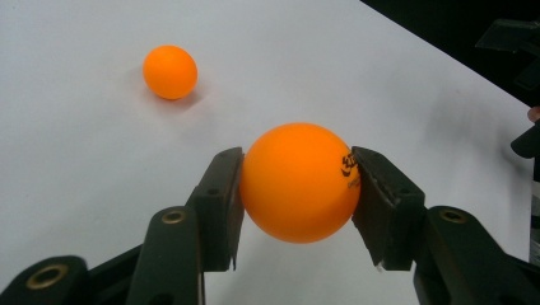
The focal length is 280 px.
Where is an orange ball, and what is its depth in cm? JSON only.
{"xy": [170, 66], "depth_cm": 19.8}
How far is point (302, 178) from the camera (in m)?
0.067
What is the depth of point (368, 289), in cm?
18.3
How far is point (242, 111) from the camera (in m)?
0.239
